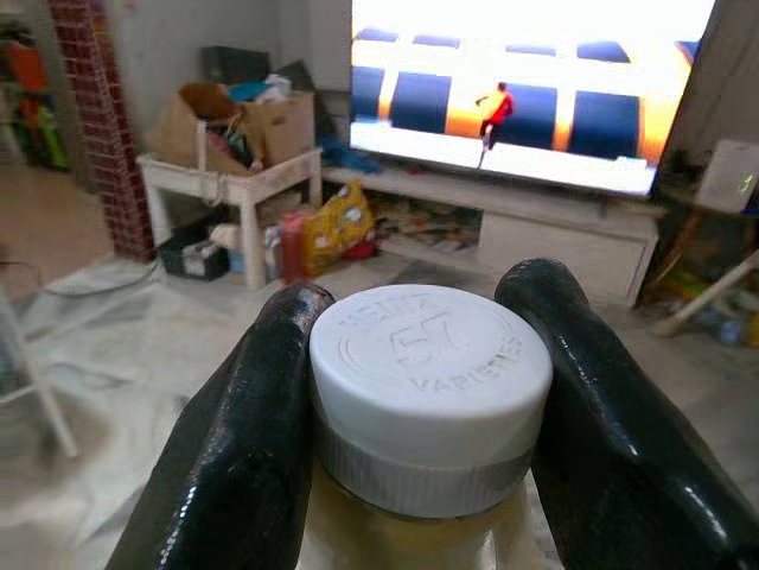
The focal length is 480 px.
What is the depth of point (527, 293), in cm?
8.2
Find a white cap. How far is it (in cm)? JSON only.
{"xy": [433, 377], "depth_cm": 6.4}
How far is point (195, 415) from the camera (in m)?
0.062
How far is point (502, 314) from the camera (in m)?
0.079
